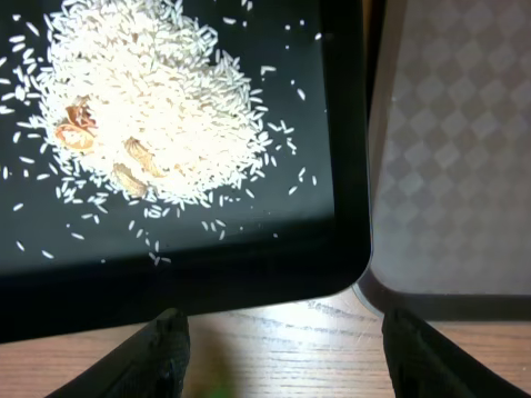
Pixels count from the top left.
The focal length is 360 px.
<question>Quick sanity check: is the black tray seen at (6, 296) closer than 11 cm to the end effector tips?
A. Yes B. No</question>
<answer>B. No</answer>
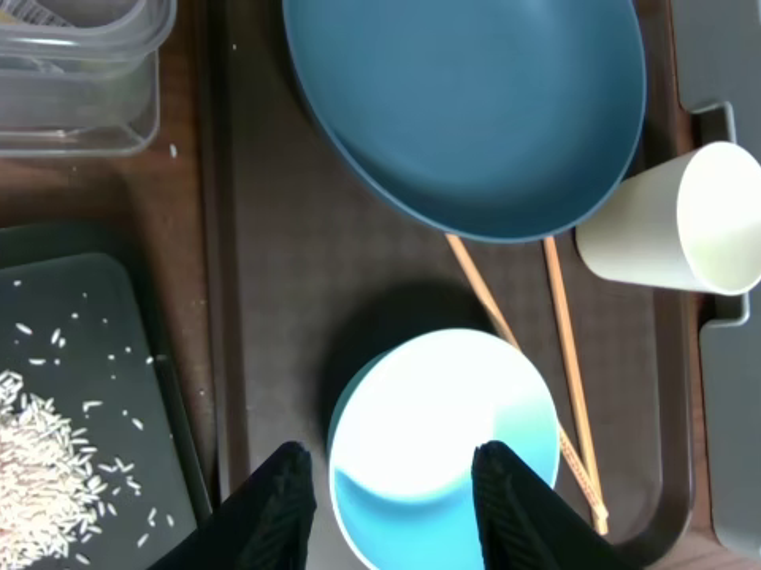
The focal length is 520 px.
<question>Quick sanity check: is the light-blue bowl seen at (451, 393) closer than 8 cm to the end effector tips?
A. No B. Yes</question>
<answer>A. No</answer>
